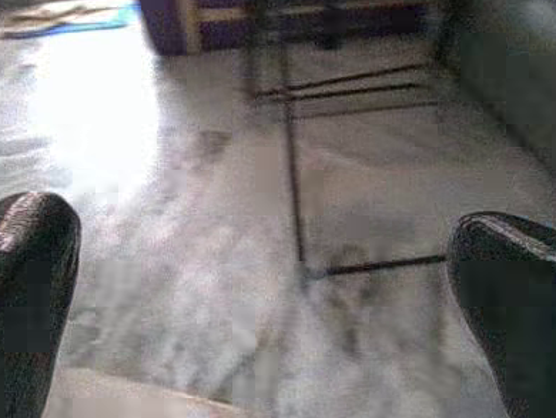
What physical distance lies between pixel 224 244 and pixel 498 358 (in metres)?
1.117

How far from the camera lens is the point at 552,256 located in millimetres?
80

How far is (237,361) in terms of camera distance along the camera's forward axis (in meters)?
0.966

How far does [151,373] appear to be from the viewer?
95.0cm

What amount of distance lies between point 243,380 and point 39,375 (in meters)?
0.896

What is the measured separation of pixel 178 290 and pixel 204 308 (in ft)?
0.244

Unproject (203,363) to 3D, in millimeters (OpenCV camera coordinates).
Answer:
(-126, 256, 964)

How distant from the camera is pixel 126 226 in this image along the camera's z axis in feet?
4.132

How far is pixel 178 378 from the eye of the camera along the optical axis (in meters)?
0.942

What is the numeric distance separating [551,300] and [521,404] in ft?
0.058

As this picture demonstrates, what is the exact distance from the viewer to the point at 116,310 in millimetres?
1062

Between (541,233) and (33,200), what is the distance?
0.081 metres

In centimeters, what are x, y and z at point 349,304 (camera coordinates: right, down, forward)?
(12.8, 17.2, 106.4)

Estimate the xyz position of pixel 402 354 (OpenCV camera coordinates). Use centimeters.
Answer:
(20.3, 23.9, 97.3)

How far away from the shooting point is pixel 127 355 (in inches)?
38.48

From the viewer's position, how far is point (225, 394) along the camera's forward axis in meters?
0.917

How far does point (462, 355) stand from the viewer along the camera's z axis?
970 millimetres

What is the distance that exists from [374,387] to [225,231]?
1.531 ft
